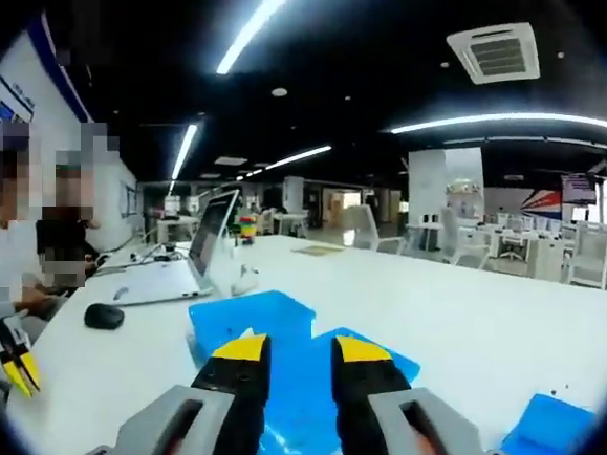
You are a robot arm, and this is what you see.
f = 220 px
Which of these two is further from the camera: the point at <450, 114>, the point at <399, 122>? Tell me briefly. My answer is the point at <399, 122>.
Give me the direct distance from the point at <157, 313> to the point at <157, 361>. Tell me briefly. About 0.16 meters, straight-line.
Checking: how far is the point at <450, 114> from the point at <369, 213>? Tell me briefly. Roughly 2.42 meters in a straight line.
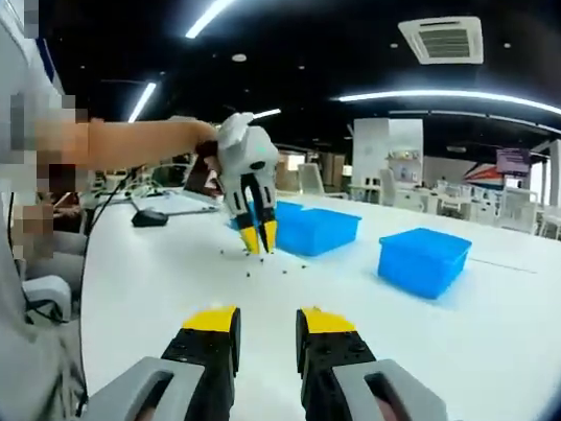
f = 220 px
Which of these two is further from the camera: the point at <247, 19>, the point at <449, 266>? Tell me briefly. My answer is the point at <247, 19>.
Give me the direct distance from the point at <398, 157> to the point at <447, 213>. Tell me briefly. About 1.41 meters, straight-line.
Checking: how far is the point at <382, 193> from the point at <281, 392>? Tell me briefly. Roughly 2.52 meters in a straight line.
